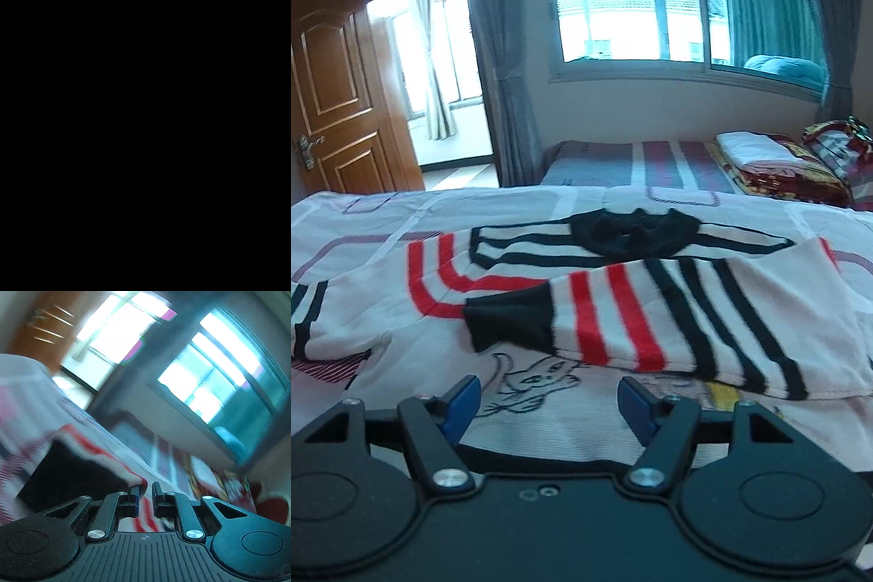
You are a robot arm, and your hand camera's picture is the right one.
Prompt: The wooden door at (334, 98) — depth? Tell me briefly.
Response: I'd say 48.9 in.

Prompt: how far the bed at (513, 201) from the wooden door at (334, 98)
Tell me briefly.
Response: 69.0 in

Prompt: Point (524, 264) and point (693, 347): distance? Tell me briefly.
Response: Approximately 7.4 in.

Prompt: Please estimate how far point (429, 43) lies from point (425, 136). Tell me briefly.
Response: Roughly 42.0 in in a straight line.

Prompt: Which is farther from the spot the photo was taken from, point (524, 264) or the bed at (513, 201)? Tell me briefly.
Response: Probably the bed at (513, 201).

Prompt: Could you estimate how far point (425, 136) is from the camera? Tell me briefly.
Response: Its depth is about 119.8 in.

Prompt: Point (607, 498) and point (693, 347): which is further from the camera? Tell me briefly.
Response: Point (693, 347), I'd say.

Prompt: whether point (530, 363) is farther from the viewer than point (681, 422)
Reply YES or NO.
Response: YES

